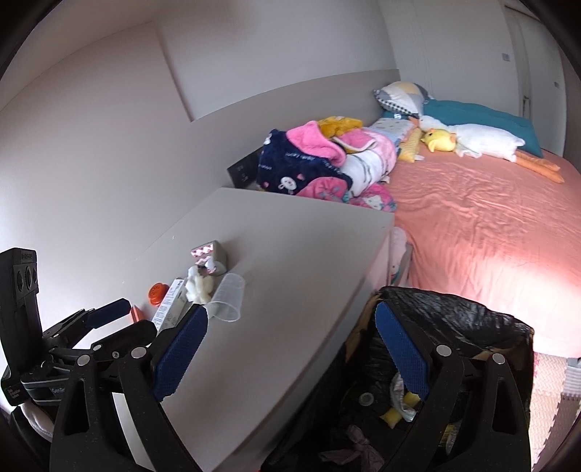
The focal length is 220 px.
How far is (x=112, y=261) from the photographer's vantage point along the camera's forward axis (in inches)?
16.63

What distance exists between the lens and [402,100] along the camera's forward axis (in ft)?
4.092

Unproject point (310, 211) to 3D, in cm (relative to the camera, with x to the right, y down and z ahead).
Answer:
(3.5, -6.2, 40.6)

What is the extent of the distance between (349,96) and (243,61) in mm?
783

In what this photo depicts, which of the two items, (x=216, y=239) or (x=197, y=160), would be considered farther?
(x=197, y=160)

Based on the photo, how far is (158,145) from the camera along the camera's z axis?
1.460 ft

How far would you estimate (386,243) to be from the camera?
323mm

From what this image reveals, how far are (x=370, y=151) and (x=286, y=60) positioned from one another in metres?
0.502

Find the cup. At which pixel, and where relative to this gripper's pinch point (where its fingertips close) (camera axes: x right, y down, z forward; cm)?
(226,295), offset (-8.2, 2.7, 13.7)

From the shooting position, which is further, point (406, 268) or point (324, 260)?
point (406, 268)

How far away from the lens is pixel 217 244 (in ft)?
1.179

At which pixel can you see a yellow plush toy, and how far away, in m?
(441, 140), 0.969 m

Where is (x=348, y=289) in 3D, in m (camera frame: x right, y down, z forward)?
(0.070, 0.055, 0.266)

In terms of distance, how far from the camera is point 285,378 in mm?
203

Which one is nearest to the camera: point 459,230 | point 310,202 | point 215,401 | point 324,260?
point 215,401

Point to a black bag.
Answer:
[454, 345]

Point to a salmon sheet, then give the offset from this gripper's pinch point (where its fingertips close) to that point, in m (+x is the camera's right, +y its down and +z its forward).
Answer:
(472, 226), offset (0.647, -0.104, 0.474)

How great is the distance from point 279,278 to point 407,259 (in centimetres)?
52.8

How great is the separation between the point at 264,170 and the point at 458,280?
0.744 meters

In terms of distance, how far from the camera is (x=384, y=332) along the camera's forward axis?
0.323ft

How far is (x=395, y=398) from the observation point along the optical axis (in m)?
0.322
